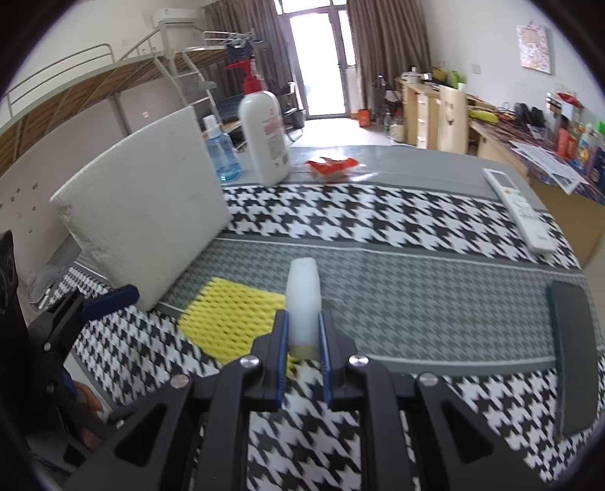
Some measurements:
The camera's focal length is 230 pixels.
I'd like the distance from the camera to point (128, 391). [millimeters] approximately 146 millimeters
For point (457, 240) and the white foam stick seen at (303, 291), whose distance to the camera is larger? point (457, 240)
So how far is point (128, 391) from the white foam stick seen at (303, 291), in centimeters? approximately 20.1 centimeters
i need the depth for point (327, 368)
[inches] approximately 3.1 inches
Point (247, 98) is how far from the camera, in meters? approximately 0.257 meters
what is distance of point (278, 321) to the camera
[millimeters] approximately 107 millimeters
